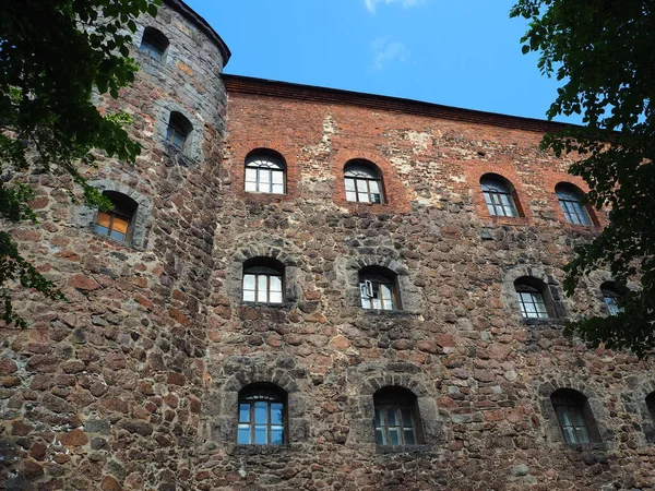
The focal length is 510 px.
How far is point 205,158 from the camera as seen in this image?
11406mm

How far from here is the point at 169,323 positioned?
859 cm

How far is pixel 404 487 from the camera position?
8492 mm

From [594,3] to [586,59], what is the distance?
2.19ft

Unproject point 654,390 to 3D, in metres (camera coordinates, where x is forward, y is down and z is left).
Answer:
(10.73, 3.03, -6.86)

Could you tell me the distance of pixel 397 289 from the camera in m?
11.0

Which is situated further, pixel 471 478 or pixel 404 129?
pixel 404 129

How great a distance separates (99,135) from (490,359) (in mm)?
8348

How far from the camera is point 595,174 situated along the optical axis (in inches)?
286

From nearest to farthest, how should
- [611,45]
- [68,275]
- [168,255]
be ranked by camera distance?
[611,45]
[68,275]
[168,255]

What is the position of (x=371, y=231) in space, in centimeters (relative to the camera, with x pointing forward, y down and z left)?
(1166, -31, -101)

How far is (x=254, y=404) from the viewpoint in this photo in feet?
29.6

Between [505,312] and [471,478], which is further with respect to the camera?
[505,312]

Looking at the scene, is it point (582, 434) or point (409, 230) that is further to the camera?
point (409, 230)

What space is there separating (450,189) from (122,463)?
953 centimetres

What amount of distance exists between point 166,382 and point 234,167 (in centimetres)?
560

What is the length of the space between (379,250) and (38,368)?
6.92 metres

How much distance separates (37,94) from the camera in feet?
15.6

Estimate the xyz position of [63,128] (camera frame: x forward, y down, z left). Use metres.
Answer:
(4.79, -1.10, 2.47)

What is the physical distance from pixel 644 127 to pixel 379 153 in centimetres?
725

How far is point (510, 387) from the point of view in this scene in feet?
32.8

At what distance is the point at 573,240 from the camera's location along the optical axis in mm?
12945

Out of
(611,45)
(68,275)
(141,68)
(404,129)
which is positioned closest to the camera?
(611,45)
